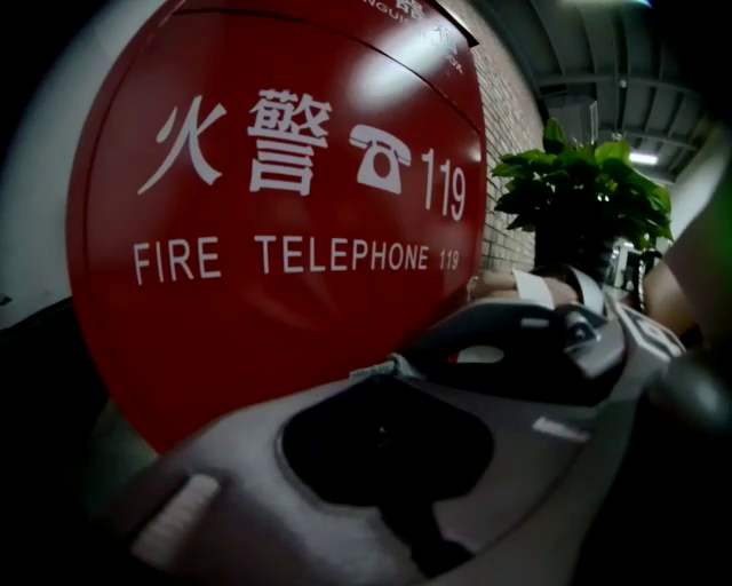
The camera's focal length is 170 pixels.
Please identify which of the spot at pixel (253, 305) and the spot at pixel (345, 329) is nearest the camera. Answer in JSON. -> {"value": "spot at pixel (253, 305)"}
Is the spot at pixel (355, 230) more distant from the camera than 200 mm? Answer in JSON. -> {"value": false}
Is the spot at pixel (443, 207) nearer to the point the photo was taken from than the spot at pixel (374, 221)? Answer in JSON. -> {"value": false}
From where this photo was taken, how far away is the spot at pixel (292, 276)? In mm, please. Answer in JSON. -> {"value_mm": 85}
